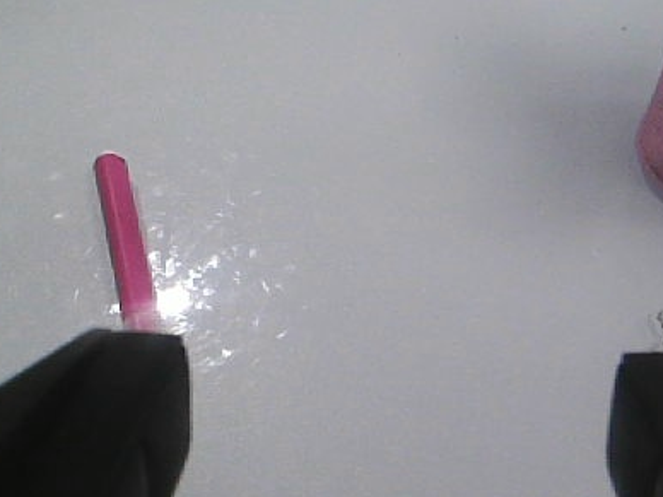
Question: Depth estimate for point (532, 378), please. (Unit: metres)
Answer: ~0.369 metres

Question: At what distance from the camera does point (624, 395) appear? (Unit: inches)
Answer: ~4.0 inches

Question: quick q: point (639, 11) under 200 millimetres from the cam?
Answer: No

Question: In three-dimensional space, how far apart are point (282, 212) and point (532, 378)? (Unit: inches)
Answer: ~5.8 inches

